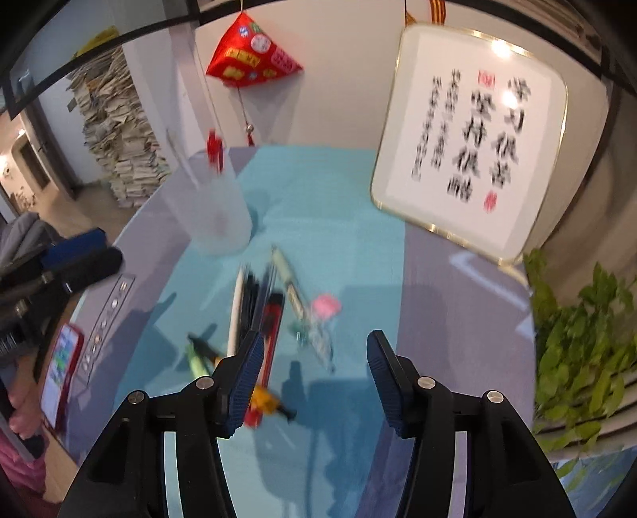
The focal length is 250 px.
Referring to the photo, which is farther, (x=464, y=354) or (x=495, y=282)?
(x=495, y=282)

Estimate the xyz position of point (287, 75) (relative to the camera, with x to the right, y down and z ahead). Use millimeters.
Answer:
(-66, -441, 416)

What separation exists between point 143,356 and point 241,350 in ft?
0.603

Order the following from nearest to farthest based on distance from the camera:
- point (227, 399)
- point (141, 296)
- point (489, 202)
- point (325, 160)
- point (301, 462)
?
point (227, 399), point (301, 462), point (489, 202), point (141, 296), point (325, 160)

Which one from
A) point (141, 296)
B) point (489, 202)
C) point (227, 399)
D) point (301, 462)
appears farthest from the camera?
point (141, 296)

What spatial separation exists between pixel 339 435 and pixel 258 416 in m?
0.063

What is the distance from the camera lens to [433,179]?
22.5cm

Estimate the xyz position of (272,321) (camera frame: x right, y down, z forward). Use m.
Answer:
(-0.038, 0.042, 0.205)

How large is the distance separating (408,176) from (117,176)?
1595 mm

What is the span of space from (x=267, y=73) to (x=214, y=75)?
12.1cm

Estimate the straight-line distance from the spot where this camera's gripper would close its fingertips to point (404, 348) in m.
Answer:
0.094

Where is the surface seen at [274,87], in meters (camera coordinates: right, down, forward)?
(-0.103, -0.452, 0.470)

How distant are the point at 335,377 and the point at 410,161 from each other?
22.5 centimetres

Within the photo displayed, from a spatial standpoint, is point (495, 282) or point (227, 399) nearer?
point (227, 399)

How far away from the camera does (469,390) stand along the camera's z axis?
0.156 metres

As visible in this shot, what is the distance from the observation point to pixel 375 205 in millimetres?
278

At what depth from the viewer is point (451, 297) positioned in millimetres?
206

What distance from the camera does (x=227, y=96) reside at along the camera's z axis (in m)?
0.513

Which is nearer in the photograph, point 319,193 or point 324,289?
point 324,289

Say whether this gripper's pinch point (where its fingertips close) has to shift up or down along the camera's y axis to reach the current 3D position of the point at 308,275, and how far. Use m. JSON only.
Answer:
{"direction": "up", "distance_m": 0.033}

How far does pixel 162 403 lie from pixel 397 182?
10.87 inches

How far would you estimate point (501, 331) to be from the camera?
0.585ft

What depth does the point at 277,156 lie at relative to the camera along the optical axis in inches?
14.69

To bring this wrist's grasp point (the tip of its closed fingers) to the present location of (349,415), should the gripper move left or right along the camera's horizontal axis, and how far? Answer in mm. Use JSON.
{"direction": "right", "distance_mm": 24}

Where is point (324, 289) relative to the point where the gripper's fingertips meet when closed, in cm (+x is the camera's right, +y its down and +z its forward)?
(0.6, -2.0, 9.5)

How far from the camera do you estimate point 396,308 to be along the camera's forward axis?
20.7cm

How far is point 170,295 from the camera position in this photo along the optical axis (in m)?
0.237
